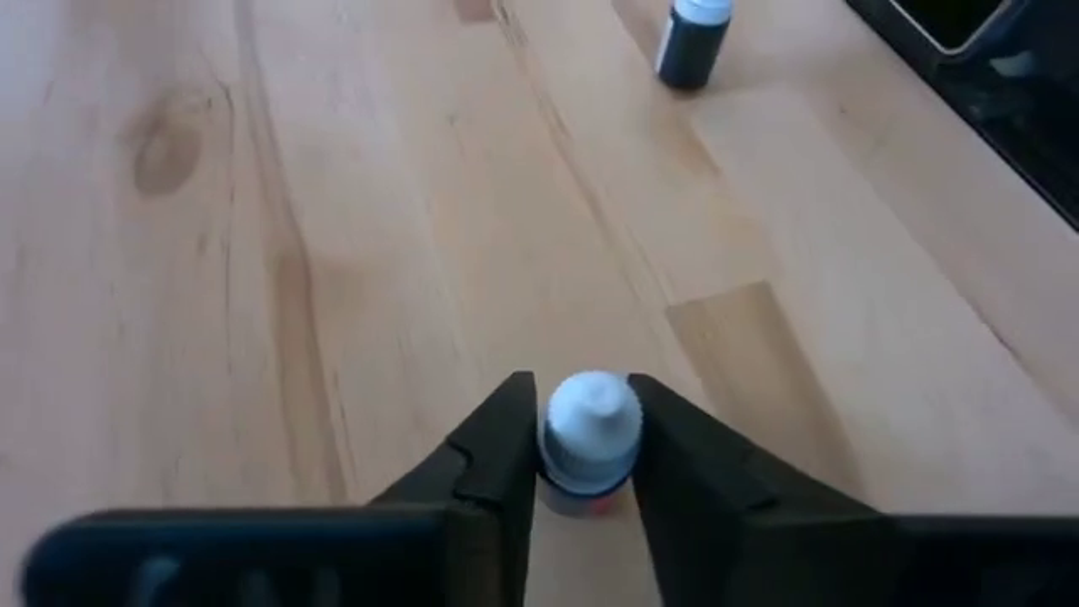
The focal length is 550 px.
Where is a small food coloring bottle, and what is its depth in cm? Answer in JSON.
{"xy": [589, 434], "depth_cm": 8.5}
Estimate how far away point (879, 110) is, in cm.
19.5
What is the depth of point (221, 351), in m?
0.131
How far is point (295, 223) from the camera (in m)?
0.152
